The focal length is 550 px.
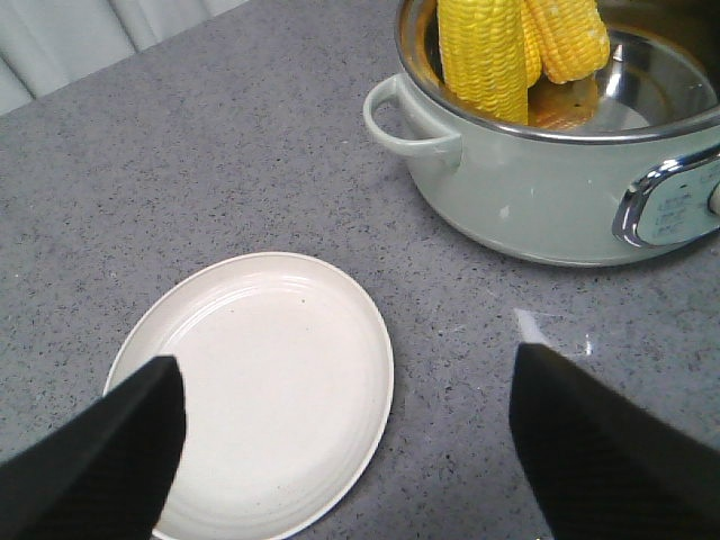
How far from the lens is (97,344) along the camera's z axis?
43.7 cm

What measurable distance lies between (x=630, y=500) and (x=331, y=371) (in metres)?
0.307

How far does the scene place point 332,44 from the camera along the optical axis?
1.979 ft

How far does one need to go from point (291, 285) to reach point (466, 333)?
13.0 cm

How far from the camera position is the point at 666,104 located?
1.320ft

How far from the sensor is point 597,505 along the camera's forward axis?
0.085 m

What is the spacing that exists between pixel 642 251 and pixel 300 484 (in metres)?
0.248

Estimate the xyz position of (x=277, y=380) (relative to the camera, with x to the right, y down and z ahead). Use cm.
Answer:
(-4.7, 9.1, 37.9)

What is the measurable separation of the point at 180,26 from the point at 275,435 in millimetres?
519

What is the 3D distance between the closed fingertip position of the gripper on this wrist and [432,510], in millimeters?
241

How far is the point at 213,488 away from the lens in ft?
1.129

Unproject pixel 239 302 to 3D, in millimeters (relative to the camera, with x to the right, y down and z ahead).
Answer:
(-80, 41, 419)

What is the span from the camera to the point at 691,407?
0.328 m

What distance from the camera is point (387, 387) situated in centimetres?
34.2

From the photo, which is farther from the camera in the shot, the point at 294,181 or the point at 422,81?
the point at 294,181

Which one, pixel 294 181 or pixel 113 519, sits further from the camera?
pixel 294 181

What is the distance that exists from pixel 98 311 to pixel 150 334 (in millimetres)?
79

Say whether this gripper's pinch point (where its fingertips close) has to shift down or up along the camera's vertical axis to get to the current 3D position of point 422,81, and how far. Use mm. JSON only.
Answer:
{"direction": "up", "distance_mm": 129}

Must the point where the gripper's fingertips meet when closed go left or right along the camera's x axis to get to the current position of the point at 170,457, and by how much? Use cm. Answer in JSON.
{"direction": "left", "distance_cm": 3.4}

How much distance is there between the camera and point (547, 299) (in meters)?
0.384

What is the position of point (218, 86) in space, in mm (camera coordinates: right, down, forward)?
(-136, -173, 600)

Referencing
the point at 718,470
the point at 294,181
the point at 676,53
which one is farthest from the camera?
the point at 294,181

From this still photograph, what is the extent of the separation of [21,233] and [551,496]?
549 mm

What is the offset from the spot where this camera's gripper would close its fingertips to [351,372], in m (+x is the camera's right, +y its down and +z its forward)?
(0.003, 0.053, 0.250)

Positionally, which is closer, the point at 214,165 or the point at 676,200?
the point at 676,200

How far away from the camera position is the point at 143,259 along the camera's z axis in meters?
0.477

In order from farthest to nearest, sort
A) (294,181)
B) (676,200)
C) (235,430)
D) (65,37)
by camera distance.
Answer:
(65,37) > (294,181) > (235,430) > (676,200)
